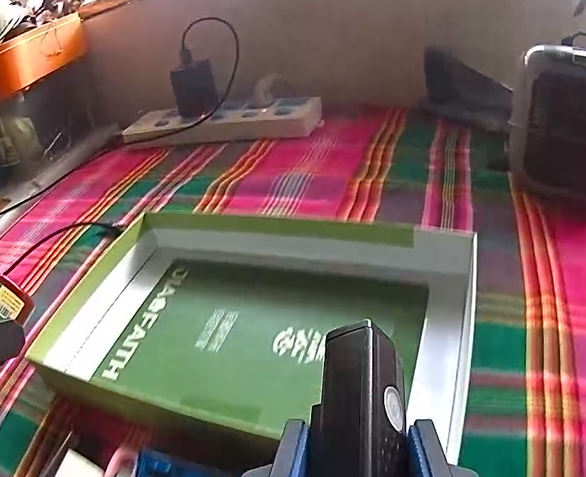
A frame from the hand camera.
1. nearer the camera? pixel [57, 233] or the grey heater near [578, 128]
grey heater near [578, 128]
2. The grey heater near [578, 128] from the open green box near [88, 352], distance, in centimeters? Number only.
39.2
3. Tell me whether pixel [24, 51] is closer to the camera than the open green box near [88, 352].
No.
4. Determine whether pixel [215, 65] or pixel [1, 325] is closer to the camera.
pixel [1, 325]
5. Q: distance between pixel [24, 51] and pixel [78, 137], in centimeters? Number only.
19.9
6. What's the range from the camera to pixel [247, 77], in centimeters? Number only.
57.7
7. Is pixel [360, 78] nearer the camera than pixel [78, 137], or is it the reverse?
pixel [360, 78]
